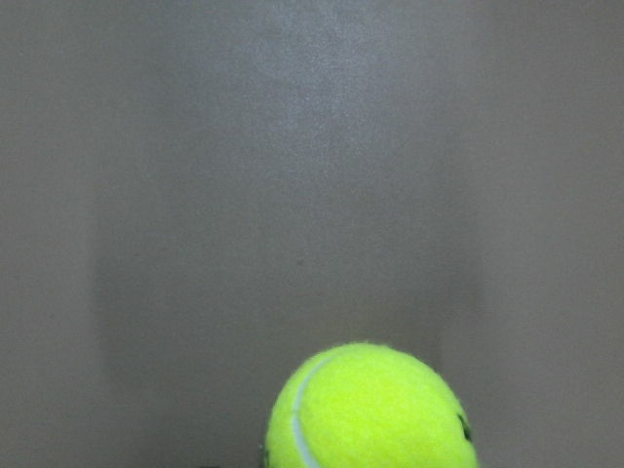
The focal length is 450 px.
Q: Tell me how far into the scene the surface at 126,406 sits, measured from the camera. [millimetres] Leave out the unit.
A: 181
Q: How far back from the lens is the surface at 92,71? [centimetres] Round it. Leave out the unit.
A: 19
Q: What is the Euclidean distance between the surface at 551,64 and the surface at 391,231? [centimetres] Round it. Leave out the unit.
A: 11
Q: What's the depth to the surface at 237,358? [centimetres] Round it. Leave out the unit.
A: 19
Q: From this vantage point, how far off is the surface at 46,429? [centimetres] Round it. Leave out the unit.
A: 18
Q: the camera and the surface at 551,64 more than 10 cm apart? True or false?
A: true
